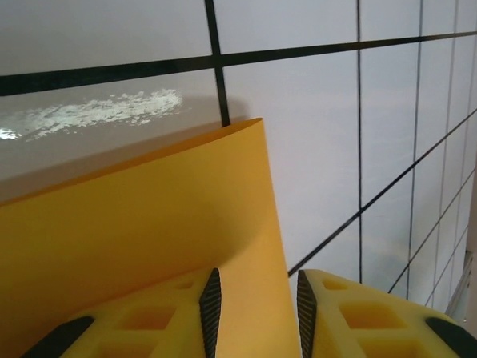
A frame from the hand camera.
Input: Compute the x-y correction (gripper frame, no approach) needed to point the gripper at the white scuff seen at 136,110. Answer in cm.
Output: left by 3.4 centimetres, up by 4.8 centimetres
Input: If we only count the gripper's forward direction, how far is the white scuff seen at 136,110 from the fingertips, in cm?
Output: 1.5 centimetres
